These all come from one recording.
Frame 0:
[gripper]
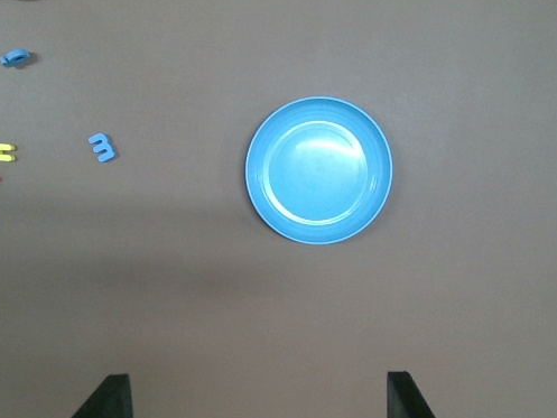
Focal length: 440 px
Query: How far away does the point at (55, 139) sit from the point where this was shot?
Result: About 60.5 cm.
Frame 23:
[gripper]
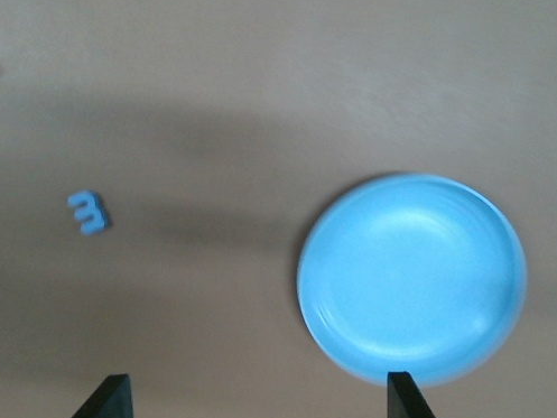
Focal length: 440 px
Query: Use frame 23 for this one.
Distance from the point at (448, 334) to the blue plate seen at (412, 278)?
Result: About 6.5 cm.
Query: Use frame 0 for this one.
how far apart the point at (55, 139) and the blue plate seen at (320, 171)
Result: About 36.7 cm.
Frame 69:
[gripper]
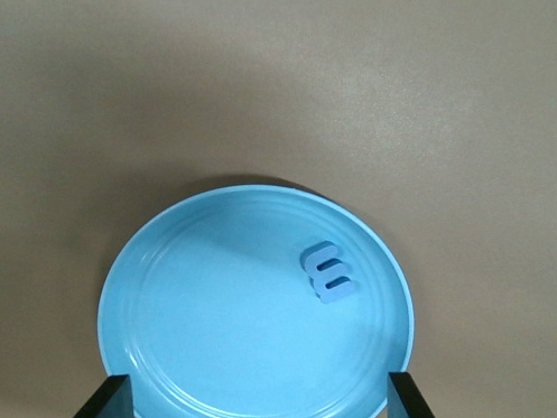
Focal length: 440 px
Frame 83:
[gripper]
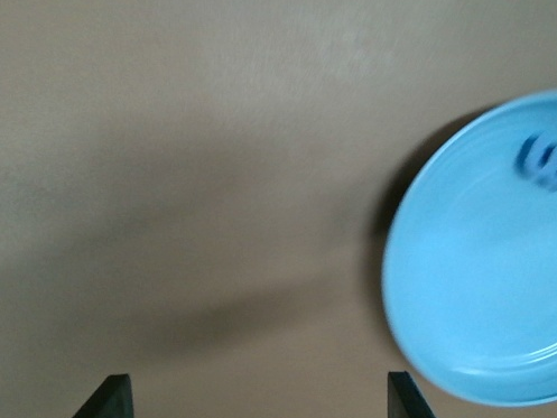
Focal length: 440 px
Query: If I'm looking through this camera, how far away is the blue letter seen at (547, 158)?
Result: About 25.7 cm.
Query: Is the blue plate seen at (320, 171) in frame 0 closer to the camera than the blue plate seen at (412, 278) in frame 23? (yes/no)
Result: No.
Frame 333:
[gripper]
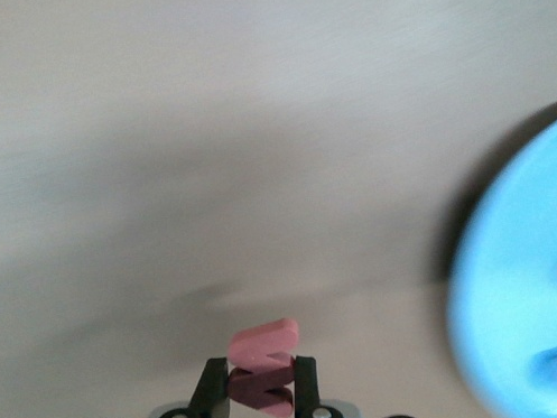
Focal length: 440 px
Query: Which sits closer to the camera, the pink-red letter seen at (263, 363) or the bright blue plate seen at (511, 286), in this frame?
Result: The pink-red letter.
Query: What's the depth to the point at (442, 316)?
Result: About 23.3 cm.
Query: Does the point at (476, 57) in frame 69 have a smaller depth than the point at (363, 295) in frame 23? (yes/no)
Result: Yes.
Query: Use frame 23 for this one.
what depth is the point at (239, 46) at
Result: About 37.0 cm.
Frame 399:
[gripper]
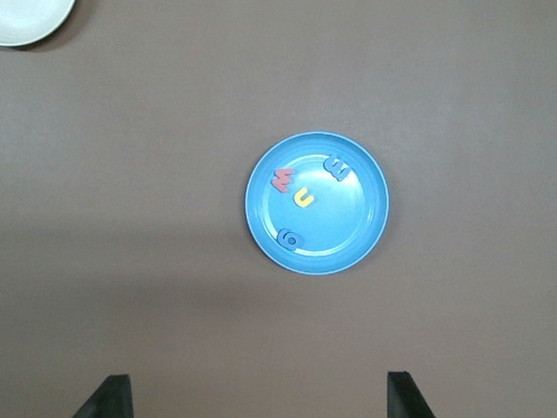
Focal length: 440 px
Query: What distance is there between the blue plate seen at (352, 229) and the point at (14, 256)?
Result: About 49.4 cm.
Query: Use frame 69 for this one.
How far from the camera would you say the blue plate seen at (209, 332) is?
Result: About 28.9 cm.
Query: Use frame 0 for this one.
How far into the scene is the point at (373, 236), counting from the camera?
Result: About 61.5 cm.
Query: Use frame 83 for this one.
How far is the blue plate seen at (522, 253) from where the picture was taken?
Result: About 27.4 cm.
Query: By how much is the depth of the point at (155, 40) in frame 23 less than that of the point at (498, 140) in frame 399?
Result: 23.2 cm.
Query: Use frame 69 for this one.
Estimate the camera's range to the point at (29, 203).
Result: About 27.0 cm.
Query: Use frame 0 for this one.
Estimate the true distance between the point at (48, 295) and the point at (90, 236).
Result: About 10.9 cm.
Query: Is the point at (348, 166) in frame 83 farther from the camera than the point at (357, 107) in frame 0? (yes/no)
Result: No.
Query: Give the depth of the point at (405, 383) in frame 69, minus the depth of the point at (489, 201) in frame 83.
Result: -13.1 cm.
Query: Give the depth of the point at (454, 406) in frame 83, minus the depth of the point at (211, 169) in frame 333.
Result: 8.4 cm.
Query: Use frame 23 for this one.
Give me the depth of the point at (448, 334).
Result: About 40.2 cm.
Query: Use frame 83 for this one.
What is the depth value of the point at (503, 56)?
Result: About 25.2 cm.
